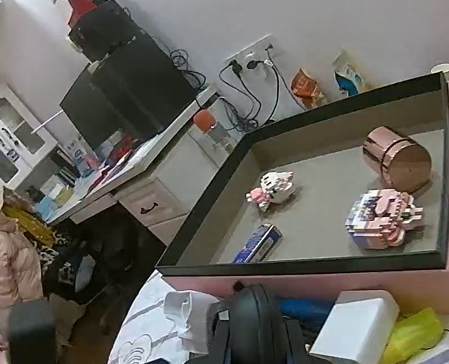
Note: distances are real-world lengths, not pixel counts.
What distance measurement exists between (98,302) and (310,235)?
7.297 feet

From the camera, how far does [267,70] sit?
1.289 meters

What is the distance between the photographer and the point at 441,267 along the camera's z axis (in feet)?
0.493

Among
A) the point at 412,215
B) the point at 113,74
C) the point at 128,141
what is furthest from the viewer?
the point at 128,141

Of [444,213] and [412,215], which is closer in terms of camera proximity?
[444,213]

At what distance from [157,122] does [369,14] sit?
33.33 inches

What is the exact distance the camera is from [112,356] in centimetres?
36.8

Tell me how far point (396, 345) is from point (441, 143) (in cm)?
21.4

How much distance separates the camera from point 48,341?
13.9 cm

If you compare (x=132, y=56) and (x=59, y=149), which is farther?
(x=59, y=149)

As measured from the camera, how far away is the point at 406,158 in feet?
0.826

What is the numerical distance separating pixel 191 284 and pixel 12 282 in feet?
5.230

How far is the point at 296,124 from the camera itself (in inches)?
16.60

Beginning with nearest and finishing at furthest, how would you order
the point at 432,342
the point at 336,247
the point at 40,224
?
the point at 432,342, the point at 336,247, the point at 40,224

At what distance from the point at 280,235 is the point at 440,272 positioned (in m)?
0.198

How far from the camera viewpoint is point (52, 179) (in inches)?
92.09

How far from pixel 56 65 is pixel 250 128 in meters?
1.259

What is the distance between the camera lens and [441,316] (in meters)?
0.169

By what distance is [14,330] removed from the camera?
0.434 feet

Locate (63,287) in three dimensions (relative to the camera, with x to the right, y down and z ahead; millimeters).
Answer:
(-893, 538, 1668)

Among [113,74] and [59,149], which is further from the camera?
[59,149]

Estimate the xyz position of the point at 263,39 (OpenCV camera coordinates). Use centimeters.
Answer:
(13.5, -55.1, 122.4)

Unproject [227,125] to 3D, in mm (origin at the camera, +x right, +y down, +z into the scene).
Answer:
(10, -243, 1475)
